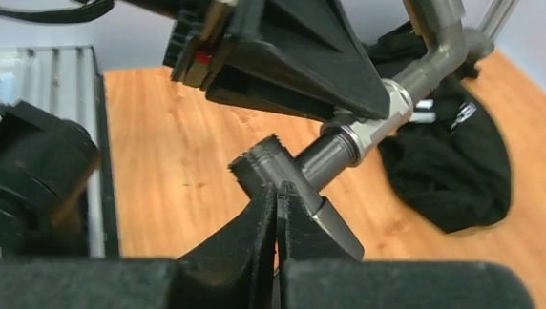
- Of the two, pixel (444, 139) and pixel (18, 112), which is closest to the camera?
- Pixel (18, 112)
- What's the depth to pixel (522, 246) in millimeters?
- 464 mm
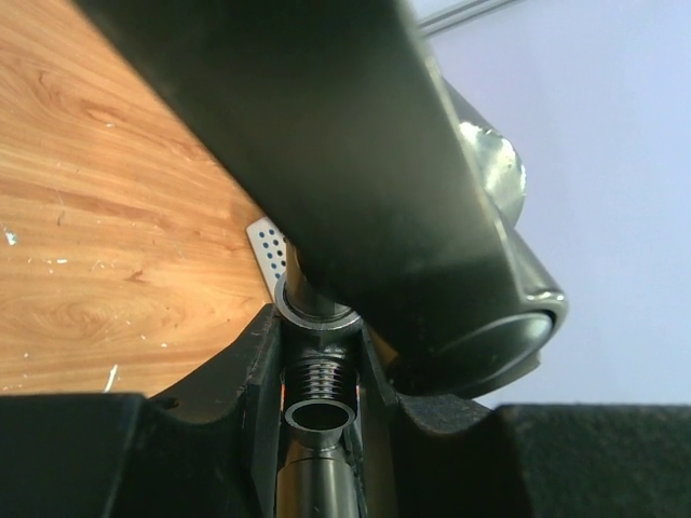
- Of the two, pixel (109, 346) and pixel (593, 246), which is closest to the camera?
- Pixel (109, 346)
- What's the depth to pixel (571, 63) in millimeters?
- 849 mm
